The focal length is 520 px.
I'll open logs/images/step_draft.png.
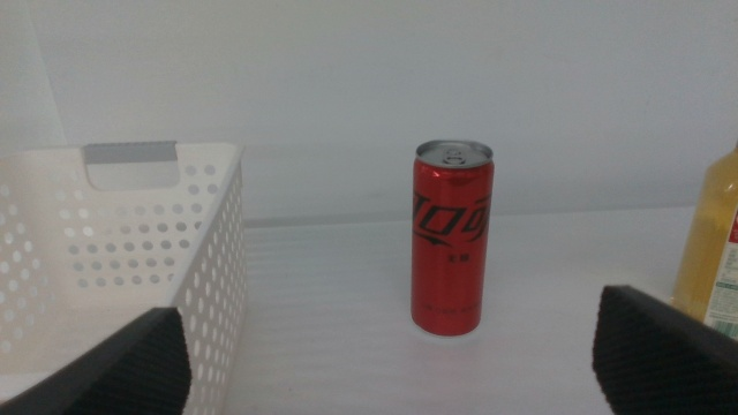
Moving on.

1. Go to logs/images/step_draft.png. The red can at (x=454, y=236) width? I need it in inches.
approximately 2.1 in
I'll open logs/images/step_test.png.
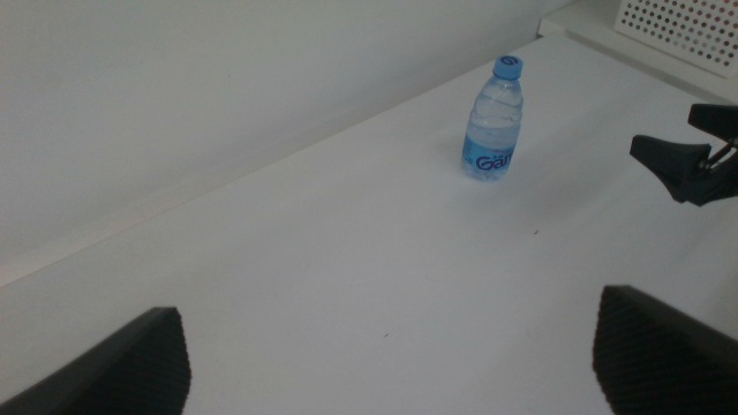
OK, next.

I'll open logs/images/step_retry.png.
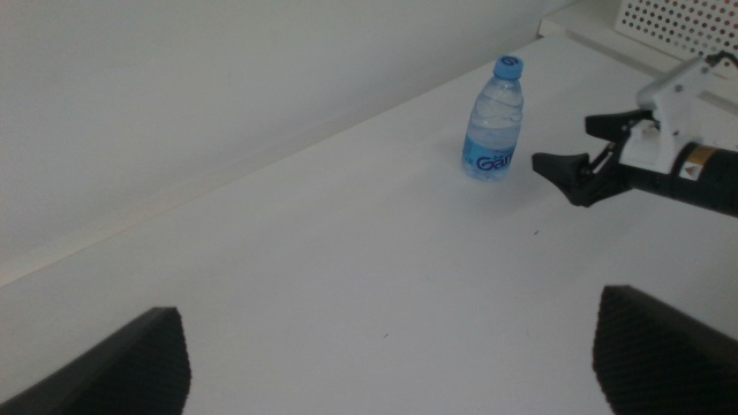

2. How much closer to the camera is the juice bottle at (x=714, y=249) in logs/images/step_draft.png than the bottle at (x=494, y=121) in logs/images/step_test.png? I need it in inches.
10.1 in
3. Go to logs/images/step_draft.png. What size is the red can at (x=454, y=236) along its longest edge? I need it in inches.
approximately 5.8 in
